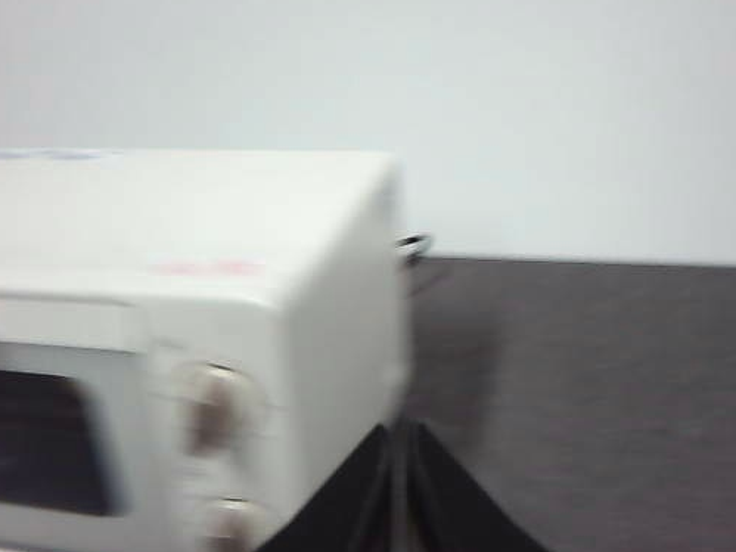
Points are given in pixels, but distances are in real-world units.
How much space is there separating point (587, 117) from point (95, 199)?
18.73 inches

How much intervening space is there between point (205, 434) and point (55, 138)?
67.2cm

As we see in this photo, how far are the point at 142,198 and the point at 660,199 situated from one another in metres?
0.518

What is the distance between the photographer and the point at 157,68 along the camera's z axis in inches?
29.61

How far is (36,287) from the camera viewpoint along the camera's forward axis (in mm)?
289

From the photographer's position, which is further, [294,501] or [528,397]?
[528,397]

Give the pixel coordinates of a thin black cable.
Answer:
[416, 247]

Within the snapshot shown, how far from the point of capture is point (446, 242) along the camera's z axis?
75.5 cm

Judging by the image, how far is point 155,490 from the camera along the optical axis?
0.326 meters

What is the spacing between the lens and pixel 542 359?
0.559 metres

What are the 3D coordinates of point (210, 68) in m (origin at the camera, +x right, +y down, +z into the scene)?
(-0.171, -0.225, 0.737)

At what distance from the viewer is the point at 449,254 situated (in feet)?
2.494

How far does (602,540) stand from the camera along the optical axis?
38.6 cm

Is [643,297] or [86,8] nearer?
[643,297]

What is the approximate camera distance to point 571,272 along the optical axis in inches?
27.54

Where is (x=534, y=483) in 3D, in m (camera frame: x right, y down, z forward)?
(0.109, 0.136, 0.431)

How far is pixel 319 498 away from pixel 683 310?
59.9 centimetres

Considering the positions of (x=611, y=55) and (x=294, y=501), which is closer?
(x=294, y=501)
